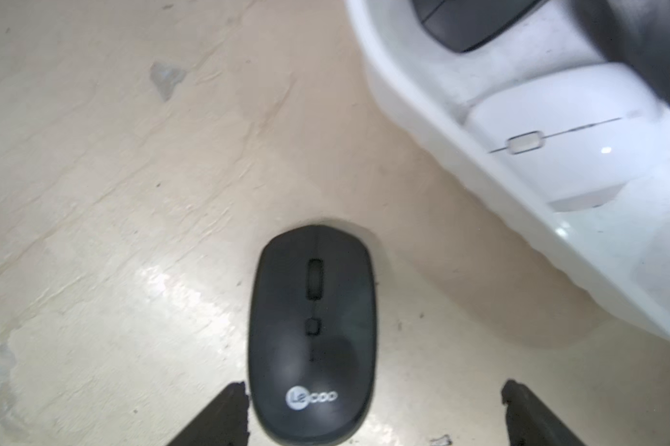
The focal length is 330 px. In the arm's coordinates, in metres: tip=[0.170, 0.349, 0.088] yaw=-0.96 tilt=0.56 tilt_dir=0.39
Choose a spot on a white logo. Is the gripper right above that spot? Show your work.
White logo: at (300, 396)
Going straight down, the gripper lands at: (363, 350)
Error right in the picture ≈ -0.026 m
Error up in the picture ≈ -0.017 m
Picture right, in the arm's axes = (cos(yaw), sin(yaw)) = (cos(-0.96), sin(-0.96)) = (0.574, -0.819)
Picture up, in the arm's axes = (-sin(yaw), cos(yaw)) = (0.819, 0.574)
Move = error right × picture right + error up × picture up = -0.026 × (0.574, -0.819) + (-0.017) × (0.819, 0.574) = (-0.029, 0.012) m
New position = tip + move = (0.170, 0.349) + (-0.029, 0.012) = (0.141, 0.361) m
Length of the move = √((-0.029)² + 0.012²) = 0.031 m
Lined up (within 0.02 m)? 0.031 ≥ 0.02, so no
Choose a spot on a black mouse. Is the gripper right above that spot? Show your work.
Black mouse: at (312, 308)
Going straight down, the gripper lands at: (363, 350)
Error right in the picture ≈ -0.022 m
Error up in the picture ≈ 0.018 m
Picture right, in the arm's axes = (cos(yaw), sin(yaw)) = (cos(-0.96), sin(-0.96)) = (0.574, -0.819)
Picture up, in the arm's axes = (-sin(yaw), cos(yaw)) = (0.819, 0.574)
Move = error right × picture right + error up × picture up = -0.022 × (0.574, -0.819) + 0.018 × (0.819, 0.574) = (0.002, 0.028) m
New position = tip + move = (0.170, 0.349) + (0.002, 0.028) = (0.172, 0.377) m
Length of the move = √(0.002² + 0.028²) = 0.028 m
Lined up (within 0.02 m)? 0.028 ≥ 0.02, so no
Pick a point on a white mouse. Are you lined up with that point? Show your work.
White mouse: at (571, 126)
Going straight down, the gripper lands at: (363, 350)
Error right in the picture ≈ 0.098 m
Error up in the picture ≈ 0.098 m
Picture right, in the arm's axes = (cos(yaw), sin(yaw)) = (cos(-0.96), sin(-0.96)) = (0.574, -0.819)
Picture up, in the arm's axes = (-sin(yaw), cos(yaw)) = (0.819, 0.574)
Move = error right × picture right + error up × picture up = 0.098 × (0.574, -0.819) + 0.098 × (0.819, 0.574) = (0.137, -0.024) m
New position = tip + move = (0.170, 0.349) + (0.137, -0.024) = (0.307, 0.325) m
Length of the move = √(0.137² + (-0.024)²) = 0.139 m
Lined up (within 0.02 m)? 0.139 ≥ 0.02, so no
